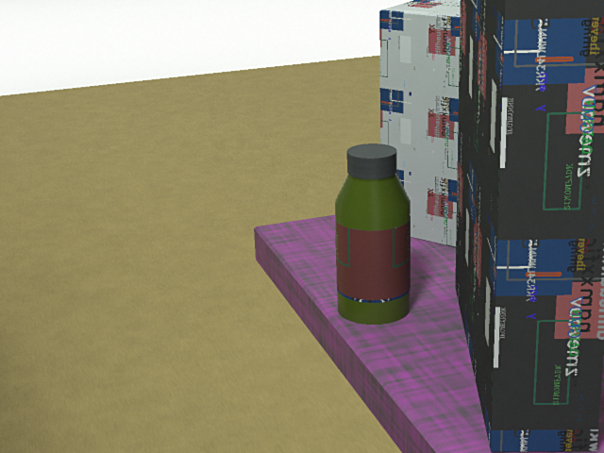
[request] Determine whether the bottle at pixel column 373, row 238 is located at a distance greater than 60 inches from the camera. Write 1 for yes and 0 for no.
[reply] 0
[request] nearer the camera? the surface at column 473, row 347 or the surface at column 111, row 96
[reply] The surface at column 473, row 347.
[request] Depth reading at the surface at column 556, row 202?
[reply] Approx. 19.1 inches.
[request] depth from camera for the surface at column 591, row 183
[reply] Approx. 19.0 inches.
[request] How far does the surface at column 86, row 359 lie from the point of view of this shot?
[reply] Approx. 94.9 inches.
